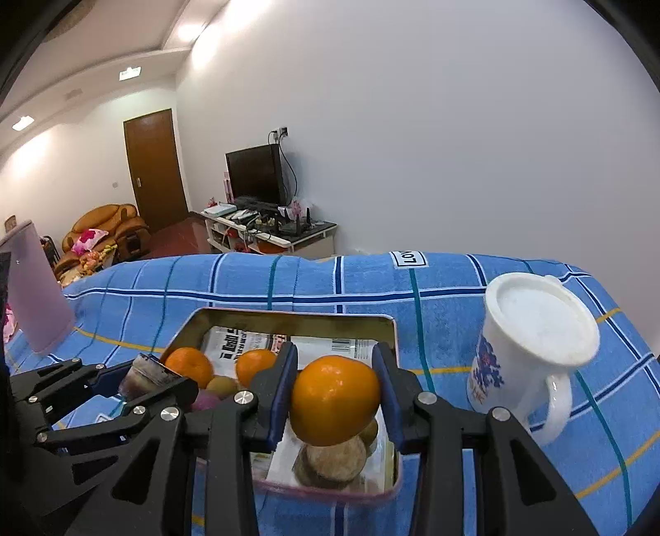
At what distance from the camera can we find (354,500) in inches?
3.87

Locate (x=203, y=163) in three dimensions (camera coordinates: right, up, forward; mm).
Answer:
(-1704, 1582, 2721)

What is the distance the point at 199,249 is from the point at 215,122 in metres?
1.473

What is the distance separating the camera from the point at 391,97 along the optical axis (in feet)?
3.086

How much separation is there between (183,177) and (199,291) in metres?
4.391

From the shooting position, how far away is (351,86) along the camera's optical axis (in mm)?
1033

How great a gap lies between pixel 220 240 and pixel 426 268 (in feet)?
7.627

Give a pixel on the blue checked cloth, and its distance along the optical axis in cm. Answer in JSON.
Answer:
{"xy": [288, 280], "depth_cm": 27.4}

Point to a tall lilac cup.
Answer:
(31, 292)

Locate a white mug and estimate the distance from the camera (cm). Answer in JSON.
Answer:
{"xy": [532, 350], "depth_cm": 10.6}

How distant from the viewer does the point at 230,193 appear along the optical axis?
2.230 metres

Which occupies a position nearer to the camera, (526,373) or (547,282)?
(526,373)

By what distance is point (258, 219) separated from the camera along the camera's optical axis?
165.6 centimetres

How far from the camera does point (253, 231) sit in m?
1.559

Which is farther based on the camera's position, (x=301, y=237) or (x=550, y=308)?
(x=301, y=237)

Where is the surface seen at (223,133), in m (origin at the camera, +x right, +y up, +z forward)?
(-1.125, 1.553, 2.081)

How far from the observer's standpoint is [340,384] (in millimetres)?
89

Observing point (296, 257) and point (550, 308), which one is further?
point (296, 257)

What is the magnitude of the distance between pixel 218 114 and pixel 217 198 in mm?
1063

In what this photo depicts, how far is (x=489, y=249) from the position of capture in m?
0.965
